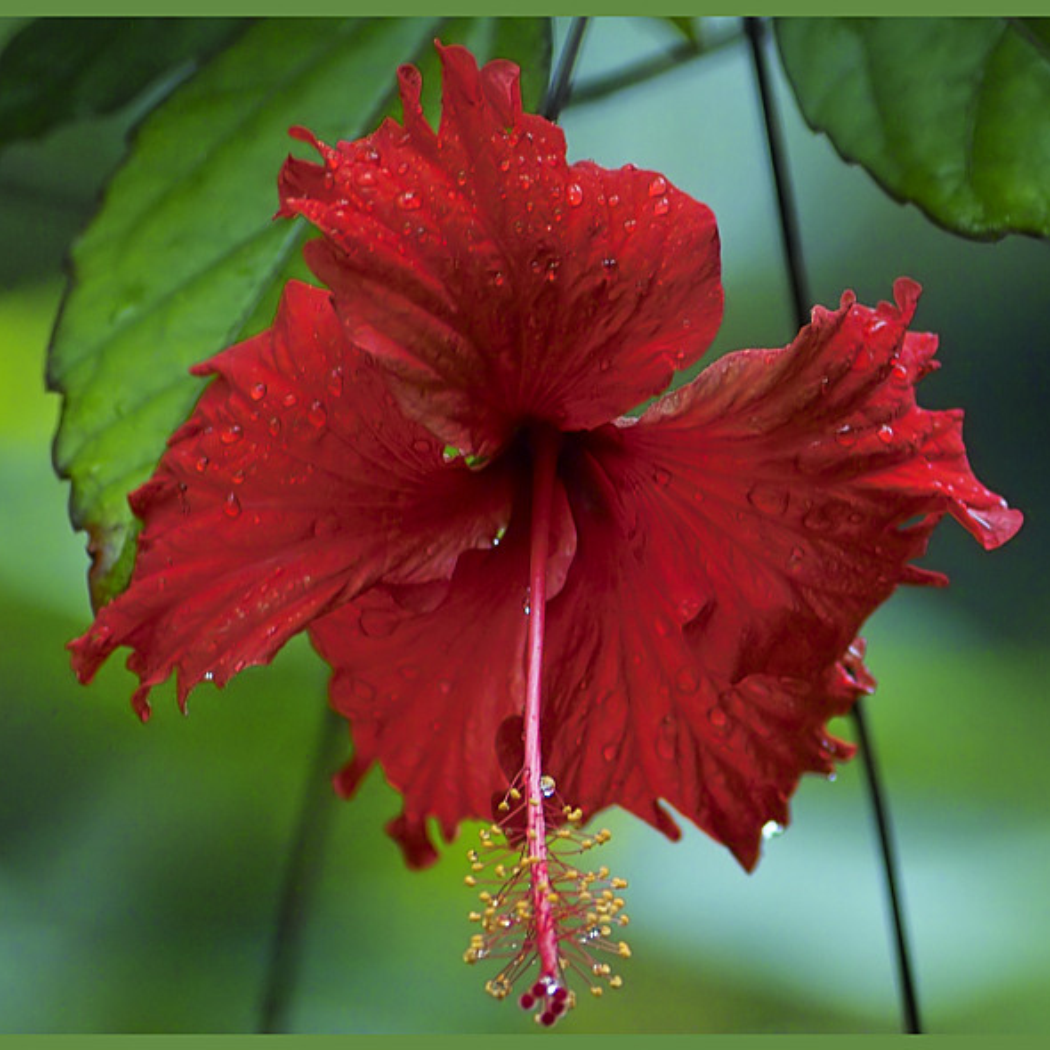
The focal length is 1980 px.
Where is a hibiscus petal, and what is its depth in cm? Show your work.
Position in the image: (744, 572)
Endpoints: (595, 807), (910, 283)
Apparent size = sqrt((910 - 595)^2 + (807 - 283)^2) = 611 px
Physical size ≈ 8.1 cm
Distance from the camera = focal length * physical size / apparent size = 1980 * 8.1 / 611 = 26.2 cm
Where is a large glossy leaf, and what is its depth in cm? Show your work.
Position in the image: (207, 242)
Endpoints: (63, 472), (351, 24)
Apparent size = sqrt((351 - 63)^2 + (472 - 24)^2) = 533 px
Physical size ≈ 8.0 cm
Distance from the camera = focal length * physical size / apparent size = 1980 * 8.0 / 533 = 29.7 cm
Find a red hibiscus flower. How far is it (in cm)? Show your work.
Position in the image: (541, 502)
Endpoints: (271, 331), (848, 702)
Apparent size = sqrt((848 - 271)^2 + (702 - 331)^2) = 686 px
Physical size ≈ 8.9 cm
Distance from the camera = focal length * physical size / apparent size = 1980 * 8.9 / 686 = 25.7 cm
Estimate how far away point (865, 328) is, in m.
0.249
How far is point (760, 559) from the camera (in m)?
0.260
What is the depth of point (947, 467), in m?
0.253
